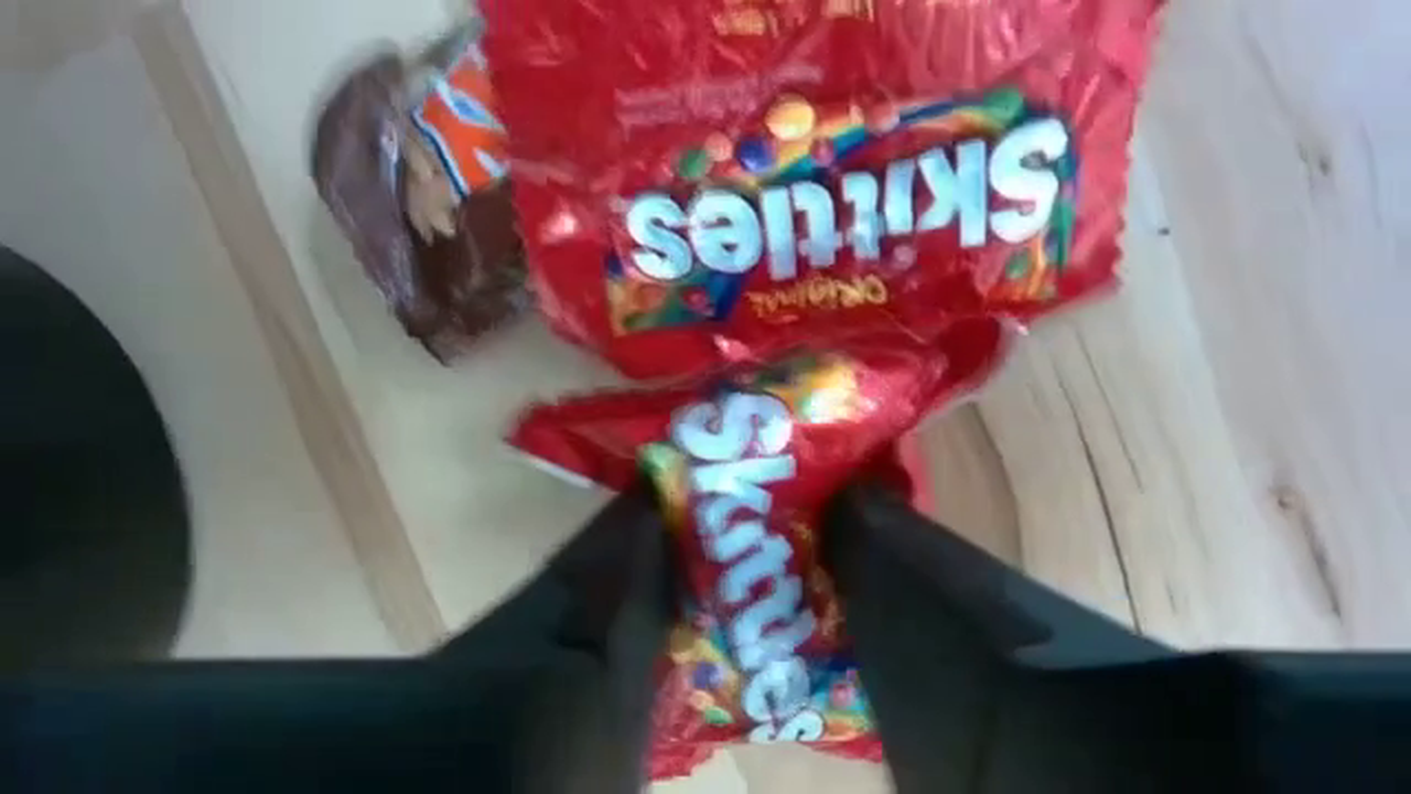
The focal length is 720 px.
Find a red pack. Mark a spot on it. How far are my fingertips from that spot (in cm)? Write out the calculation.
Where the fingertips would meet: at (772, 514), depth ≈ 10.9 cm
Red pack: at (816, 166), depth ≈ 8.0 cm
Ahead = object depth − fingertip depth = 8.0 − 10.9 = -2.9 cm
Right of the fingertips ≈ 0.2 cm
Down from the fingertips ≈ -4.4 cm
Straight-line distance = √(ahead² + right² + down²) = √((-2.9)² + 0.2² + (-4.4)²) = 5.3 cm
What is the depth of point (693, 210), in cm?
8.2
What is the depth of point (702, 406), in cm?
8.6
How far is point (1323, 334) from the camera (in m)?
0.090
